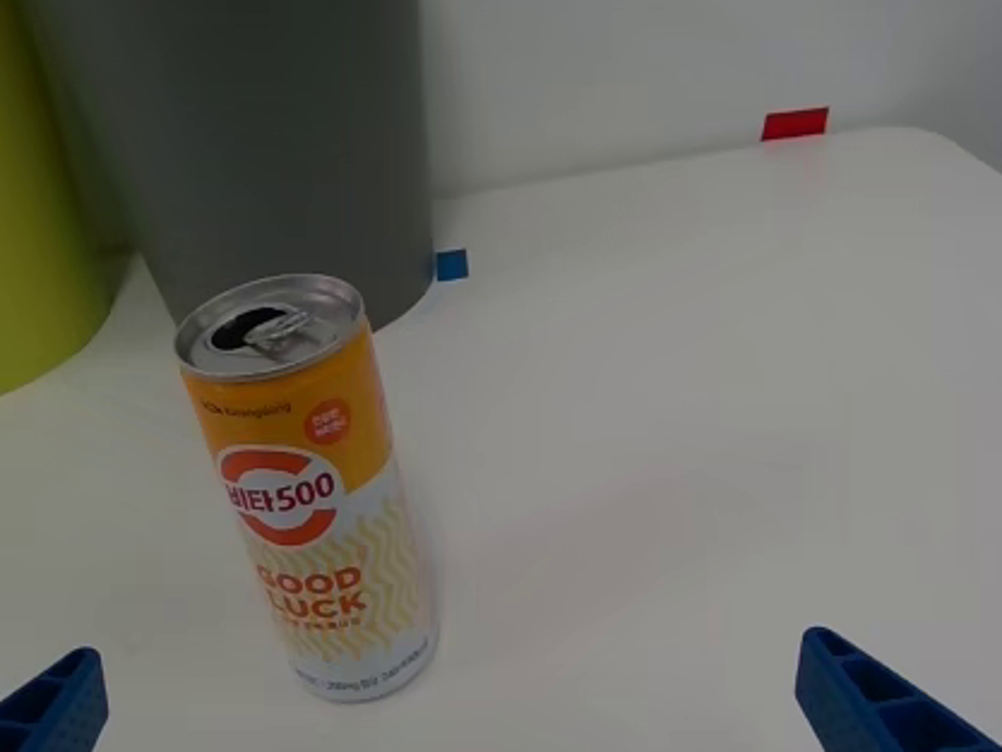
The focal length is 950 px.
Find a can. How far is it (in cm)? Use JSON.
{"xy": [313, 493], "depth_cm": 25.6}
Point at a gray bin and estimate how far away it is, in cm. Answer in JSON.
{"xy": [241, 82], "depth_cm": 41.1}
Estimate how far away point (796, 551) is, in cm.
33.7
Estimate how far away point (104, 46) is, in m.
0.401
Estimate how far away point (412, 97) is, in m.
0.478
